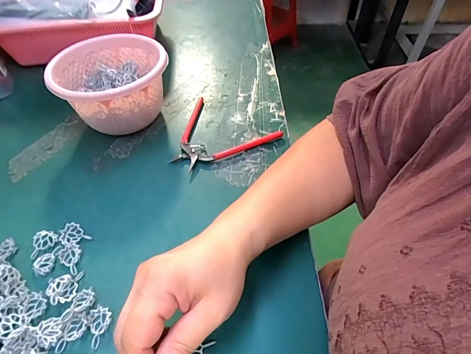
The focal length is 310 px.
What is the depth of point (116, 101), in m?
0.377
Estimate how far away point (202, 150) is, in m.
0.426
